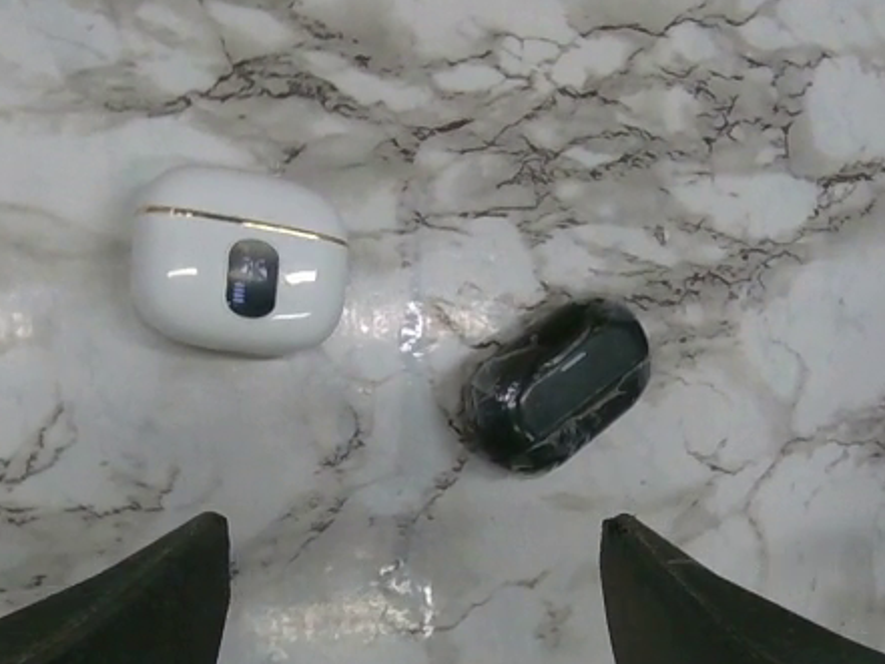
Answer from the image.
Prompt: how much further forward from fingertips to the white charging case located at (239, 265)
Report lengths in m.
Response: 0.071 metres

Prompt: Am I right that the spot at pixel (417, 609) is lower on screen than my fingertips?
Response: Yes

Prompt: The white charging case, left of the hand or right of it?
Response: Left

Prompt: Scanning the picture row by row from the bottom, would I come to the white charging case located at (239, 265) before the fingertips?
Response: No

